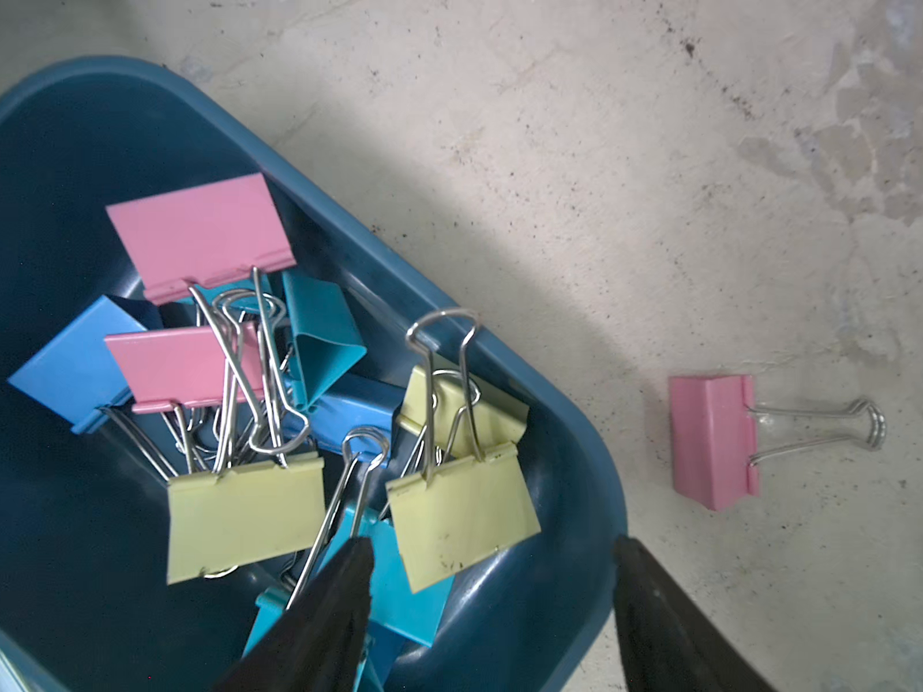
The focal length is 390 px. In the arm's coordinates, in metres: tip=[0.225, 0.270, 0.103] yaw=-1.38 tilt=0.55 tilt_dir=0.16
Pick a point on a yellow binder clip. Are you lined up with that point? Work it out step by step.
Yellow binder clip: at (461, 508)
Where the gripper would land: (491, 498)
Error right in the image ≈ -0.011 m
Error up in the image ≈ -0.003 m
Image right, in the arm's axes = (cos(yaw), sin(yaw)) = (cos(-1.38), sin(-1.38)) = (0.190, -0.982)
Image up, in the arm's axes = (-sin(yaw), cos(yaw)) = (0.982, 0.190)
Move = error right × image right + error up × image up = -0.011 × (0.190, -0.982) + (-0.003) × (0.982, 0.190) = (-0.005, 0.010) m
Goal = tip + move = (0.225, 0.270) + (-0.005, 0.010) = (0.220, 0.280) m
Length of the move = √((-0.005)² + 0.010²) = 0.011 m
Lined up (within 0.02 m)? 0.011 < 0.02, so yes
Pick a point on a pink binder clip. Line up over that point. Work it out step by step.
Pink binder clip: at (715, 457)
Where the gripper would land: (491, 498)
Error right in the image ≈ 0.094 m
Error up in the image ≈ 0.013 m
Image right, in the arm's axes = (cos(yaw), sin(yaw)) = (cos(-1.38), sin(-1.38)) = (0.190, -0.982)
Image up, in the arm's axes = (-sin(yaw), cos(yaw)) = (0.982, 0.190)
Move = error right × image right + error up × image up = 0.094 × (0.190, -0.982) + 0.013 × (0.982, 0.190) = (0.031, -0.090) m
Goal = tip + move = (0.225, 0.270) + (0.031, -0.090) = (0.256, 0.180) m
Length of the move = √(0.031² + (-0.090)²) = 0.095 m
Already lined up (within 0.02 m)? 0.095 ≥ 0.02, so no
